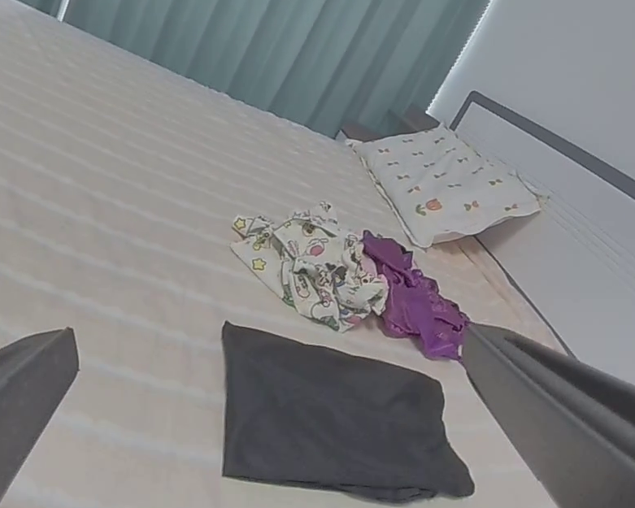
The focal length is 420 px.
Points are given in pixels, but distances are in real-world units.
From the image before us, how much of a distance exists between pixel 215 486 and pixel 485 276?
3.354ft

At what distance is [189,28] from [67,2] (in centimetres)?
57.2

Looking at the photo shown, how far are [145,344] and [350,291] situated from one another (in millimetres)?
326

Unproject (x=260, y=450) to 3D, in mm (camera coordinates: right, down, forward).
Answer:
(-55, 211, 446)

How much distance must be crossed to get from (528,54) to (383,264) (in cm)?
118.6

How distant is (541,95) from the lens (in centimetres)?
132.4

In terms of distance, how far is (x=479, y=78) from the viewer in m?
1.67

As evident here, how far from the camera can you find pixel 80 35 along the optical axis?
1180 millimetres

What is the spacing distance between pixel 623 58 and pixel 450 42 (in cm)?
94.3

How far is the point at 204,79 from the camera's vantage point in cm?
172.3

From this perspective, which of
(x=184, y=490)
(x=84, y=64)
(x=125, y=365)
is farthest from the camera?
(x=84, y=64)

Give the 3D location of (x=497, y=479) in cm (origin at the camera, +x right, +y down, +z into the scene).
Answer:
(26.1, 33.8, 59.4)

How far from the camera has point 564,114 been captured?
3.992 ft

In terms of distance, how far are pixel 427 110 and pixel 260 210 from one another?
142.1 centimetres

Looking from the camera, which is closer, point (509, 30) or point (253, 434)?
point (253, 434)

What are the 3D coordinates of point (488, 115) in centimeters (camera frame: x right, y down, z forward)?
(67.1, -50.3, 152.1)

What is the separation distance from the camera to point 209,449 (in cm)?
42.9

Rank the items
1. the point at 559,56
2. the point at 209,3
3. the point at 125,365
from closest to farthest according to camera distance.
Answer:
the point at 125,365 < the point at 559,56 < the point at 209,3

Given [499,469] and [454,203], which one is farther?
[454,203]

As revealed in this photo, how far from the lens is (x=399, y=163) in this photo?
4.867ft

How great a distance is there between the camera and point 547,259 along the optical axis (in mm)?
1154

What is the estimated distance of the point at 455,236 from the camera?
1.22 meters

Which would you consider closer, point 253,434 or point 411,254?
point 253,434
